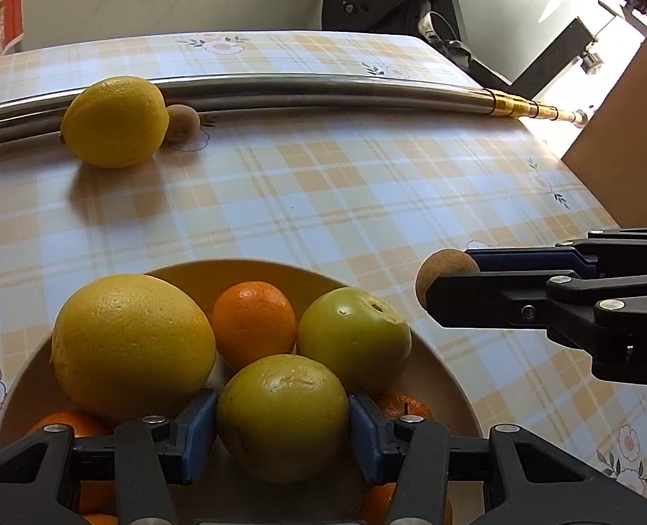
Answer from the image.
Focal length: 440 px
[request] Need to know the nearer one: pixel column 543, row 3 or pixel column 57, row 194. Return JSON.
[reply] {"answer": "pixel column 57, row 194"}
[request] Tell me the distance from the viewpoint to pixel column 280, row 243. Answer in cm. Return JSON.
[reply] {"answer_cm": 24}
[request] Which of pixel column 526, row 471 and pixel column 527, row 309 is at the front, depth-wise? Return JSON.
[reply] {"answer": "pixel column 526, row 471"}
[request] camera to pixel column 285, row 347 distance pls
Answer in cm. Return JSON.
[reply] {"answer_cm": 17}
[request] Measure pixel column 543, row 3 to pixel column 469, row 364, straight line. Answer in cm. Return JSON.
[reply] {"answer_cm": 119}
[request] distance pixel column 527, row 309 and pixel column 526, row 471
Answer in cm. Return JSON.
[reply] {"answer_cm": 5}
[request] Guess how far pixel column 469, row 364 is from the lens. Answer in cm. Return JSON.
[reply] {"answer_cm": 23}
